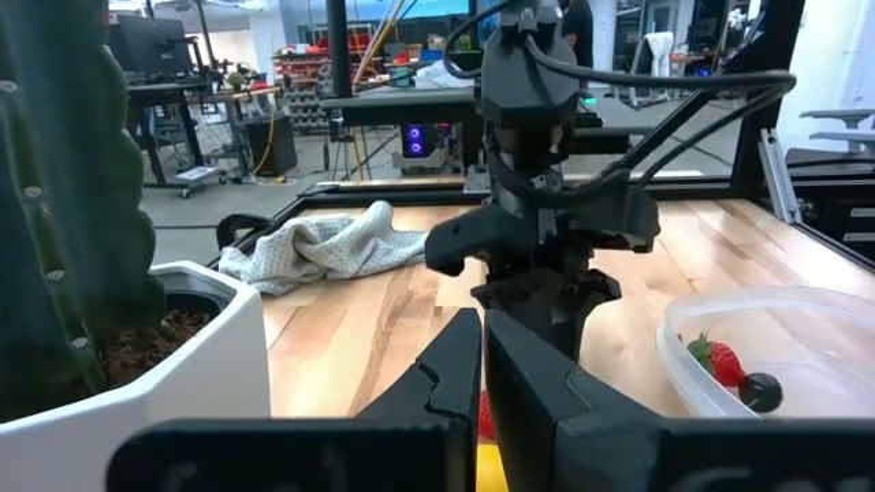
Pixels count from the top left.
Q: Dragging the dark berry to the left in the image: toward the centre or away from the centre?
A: toward the centre
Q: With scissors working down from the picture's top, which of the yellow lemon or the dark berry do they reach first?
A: the dark berry
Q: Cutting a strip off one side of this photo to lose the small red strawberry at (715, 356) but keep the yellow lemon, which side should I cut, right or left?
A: right
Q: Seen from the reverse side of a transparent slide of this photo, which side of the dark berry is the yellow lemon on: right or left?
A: right
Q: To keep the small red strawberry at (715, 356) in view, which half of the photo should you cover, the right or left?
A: left
